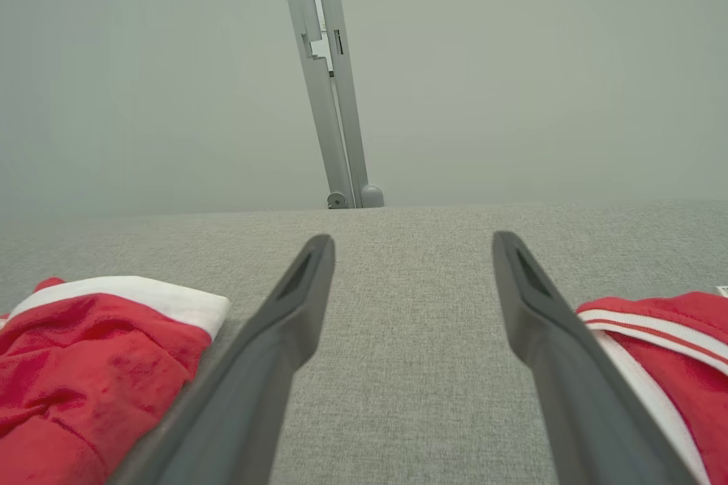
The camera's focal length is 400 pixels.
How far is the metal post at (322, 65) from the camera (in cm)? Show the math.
Actual size ~ 7.5 cm
Opposite edges: (303, 69), (350, 60)
Apparent size = sqrt((350 - 303)**2 + (69 - 60)**2) = 48 px
Depth = focal length * actual size / apparent size = 400 * 7.5 / 48 = 62.5 cm
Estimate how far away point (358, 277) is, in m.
0.296
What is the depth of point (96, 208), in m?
0.801
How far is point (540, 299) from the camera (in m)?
0.084
